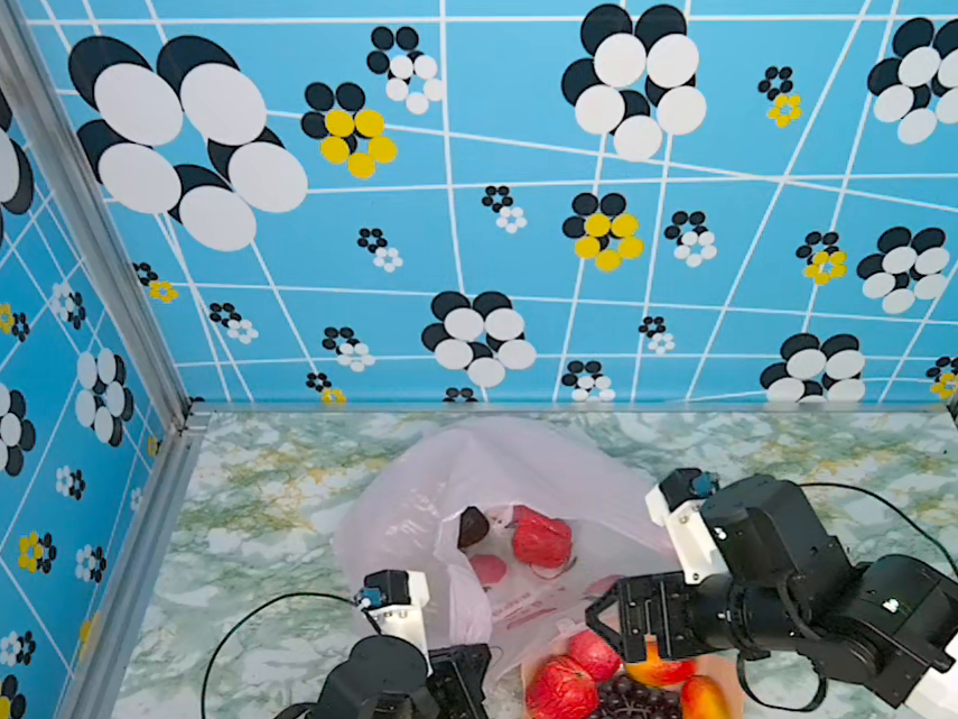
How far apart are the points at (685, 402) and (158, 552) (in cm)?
78.7
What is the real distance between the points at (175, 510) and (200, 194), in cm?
41.6
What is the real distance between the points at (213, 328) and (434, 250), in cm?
34.3
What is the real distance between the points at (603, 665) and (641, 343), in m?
0.513
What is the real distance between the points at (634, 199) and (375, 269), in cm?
34.8
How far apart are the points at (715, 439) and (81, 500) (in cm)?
85.4
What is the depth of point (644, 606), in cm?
64.5
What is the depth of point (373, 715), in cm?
56.2
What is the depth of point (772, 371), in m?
1.228
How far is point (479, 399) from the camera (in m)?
1.271
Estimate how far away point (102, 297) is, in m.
1.068
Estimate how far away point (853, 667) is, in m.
0.501
